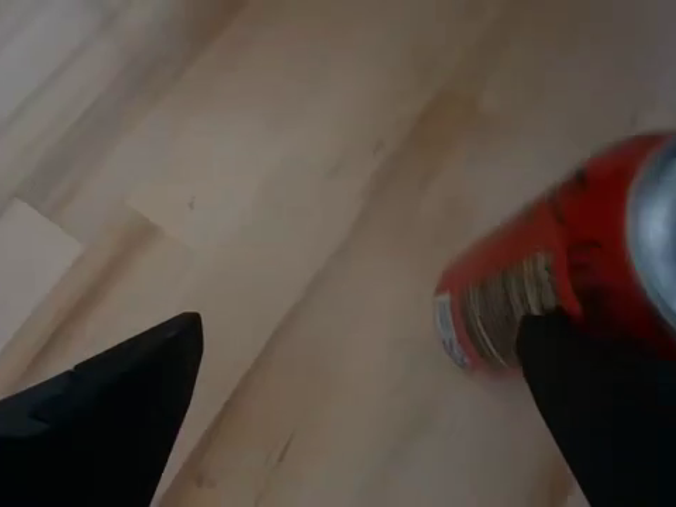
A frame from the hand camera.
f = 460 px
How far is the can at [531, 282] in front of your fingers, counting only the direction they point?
6 millimetres
